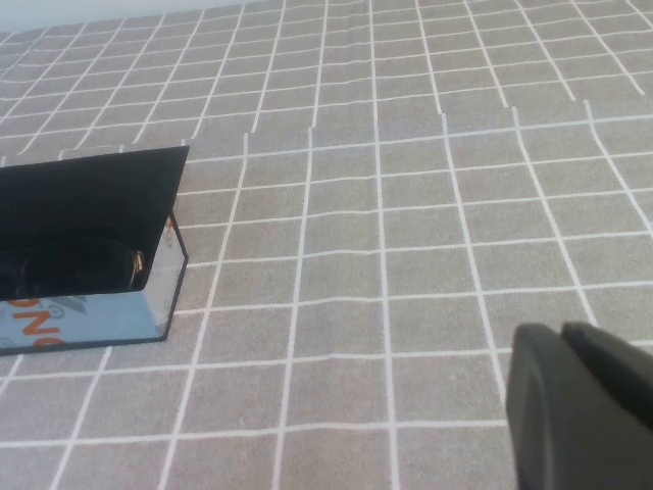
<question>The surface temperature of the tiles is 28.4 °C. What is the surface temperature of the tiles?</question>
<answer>28.4 °C</answer>
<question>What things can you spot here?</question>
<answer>a black and light blue box, tiles, part of a dark gripper</answer>
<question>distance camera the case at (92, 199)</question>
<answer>36.5 cm</answer>
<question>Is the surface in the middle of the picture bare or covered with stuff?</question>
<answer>It is bare, with nothing lying on it.</answer>
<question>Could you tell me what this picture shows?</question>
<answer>A box with a black top and a light blue side with orange markings sits at the left on a greyish tiled surface with pale grout lines, and part of a dark gripper shows at the lower right.</answer>
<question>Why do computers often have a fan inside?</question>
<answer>A fan moves air through the computer to keep its parts from overheating.</answer>
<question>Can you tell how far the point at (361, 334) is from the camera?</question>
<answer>31.4 cm</answer>
